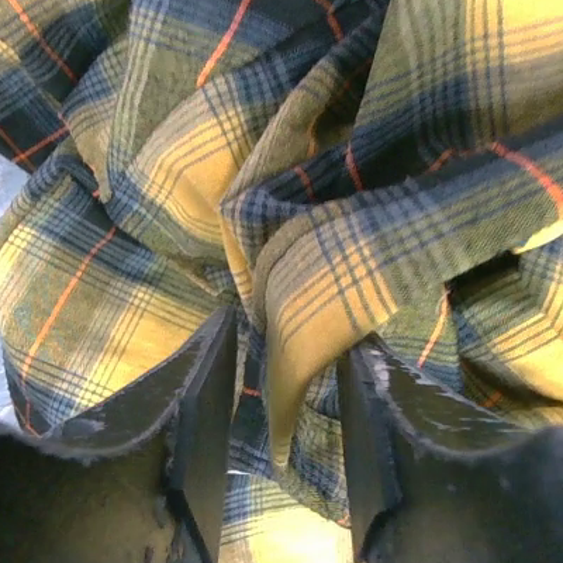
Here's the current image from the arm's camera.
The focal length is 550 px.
[request] How much does the wrist need to advance for the fingertips to be even with the plaid cloth @ (x=435, y=130)? Use a full sentence.
[reply] The approach depth from the fingertips to the plaid cloth @ (x=435, y=130) is about 4.0 cm.
[request] Is the gripper's aim off the plaid cloth @ (x=435, y=130) by no more than 3.3 cm? Write 1 for yes and 0 for no.
[reply] 0
